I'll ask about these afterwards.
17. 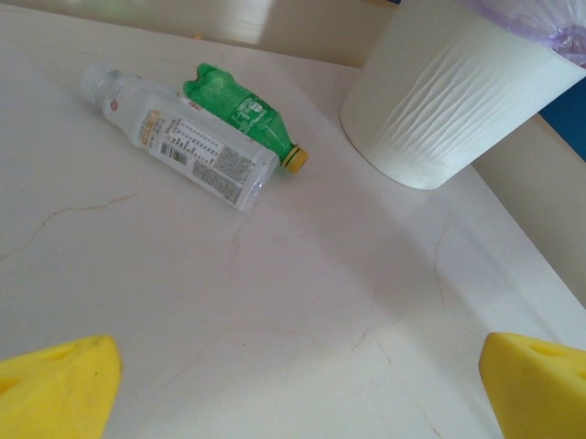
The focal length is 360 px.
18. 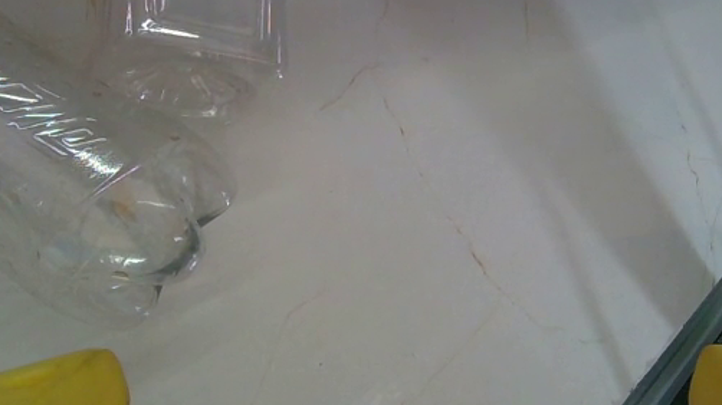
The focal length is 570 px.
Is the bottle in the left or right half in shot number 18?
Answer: left
